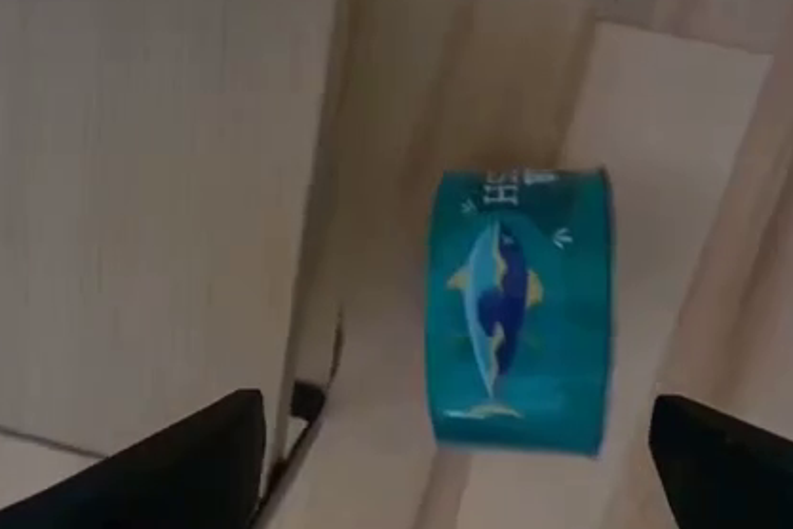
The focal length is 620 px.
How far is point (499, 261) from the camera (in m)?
0.11
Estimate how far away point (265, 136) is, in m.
0.12
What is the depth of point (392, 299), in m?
0.18
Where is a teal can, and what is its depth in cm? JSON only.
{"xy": [520, 330], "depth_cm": 10.9}
